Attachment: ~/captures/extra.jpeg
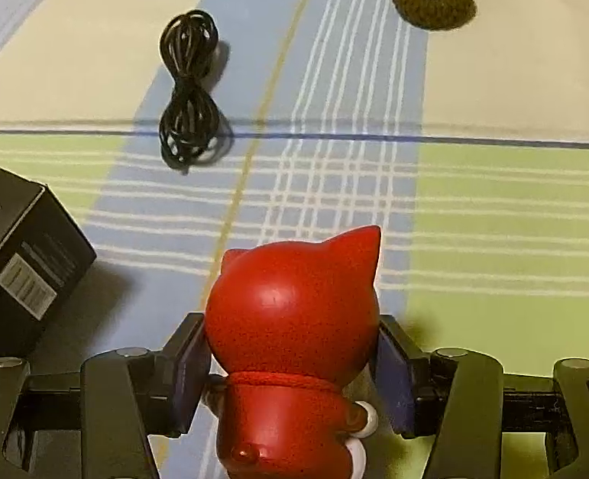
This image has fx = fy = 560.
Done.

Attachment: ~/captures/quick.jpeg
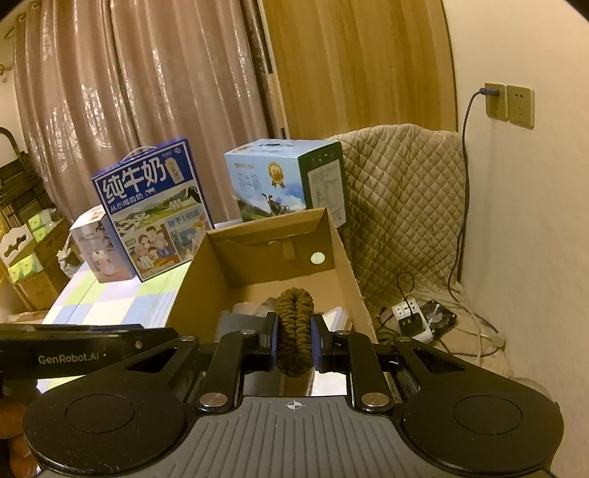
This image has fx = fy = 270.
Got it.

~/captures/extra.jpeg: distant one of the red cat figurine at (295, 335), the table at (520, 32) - the table
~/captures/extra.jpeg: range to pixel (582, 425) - 70 millimetres
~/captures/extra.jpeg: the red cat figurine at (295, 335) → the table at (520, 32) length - 231 millimetres
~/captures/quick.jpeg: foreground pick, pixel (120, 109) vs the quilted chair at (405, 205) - the quilted chair at (405, 205)
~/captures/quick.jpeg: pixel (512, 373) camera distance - 517 millimetres
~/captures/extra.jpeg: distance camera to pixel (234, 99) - 277 millimetres
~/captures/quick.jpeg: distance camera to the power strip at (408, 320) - 637 millimetres
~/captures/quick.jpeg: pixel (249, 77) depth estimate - 1175 millimetres
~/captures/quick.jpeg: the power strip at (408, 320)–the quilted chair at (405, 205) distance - 304 millimetres
